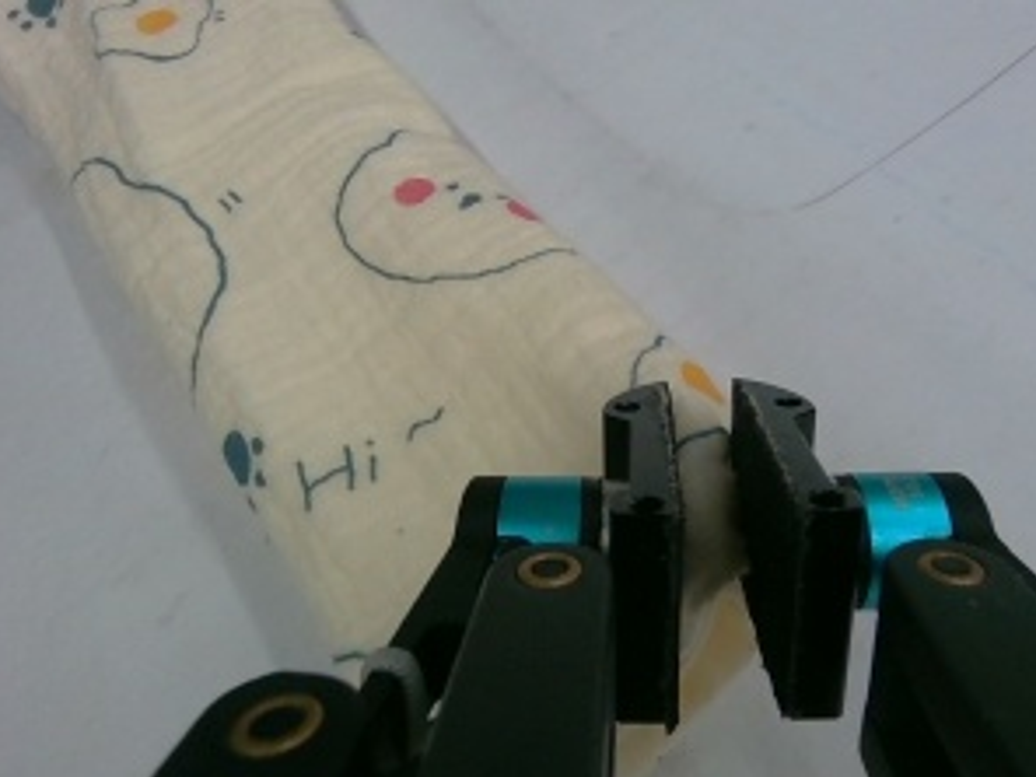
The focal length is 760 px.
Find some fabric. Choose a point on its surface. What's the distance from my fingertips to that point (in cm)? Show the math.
Where the fingertips would meet: pixel (682, 463), depth: about 11.2 cm
Fabric: pixel (404, 344), depth: about 12.3 cm
Forward = object depth - fingertip depth = 12.3 - 11.2 = 1.1 cm
Right of the fingertips: about -4.4 cm
Down from the fingertips: about -1.9 cm
Total distance = sqrt(forward^2 + right^2 + down^2) = sqrt(1.1^2 + (-4.4)^2 + (-1.9)^2) = 4.9 cm
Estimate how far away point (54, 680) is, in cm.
14.5
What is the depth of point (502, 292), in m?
0.12
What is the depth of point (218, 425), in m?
0.13
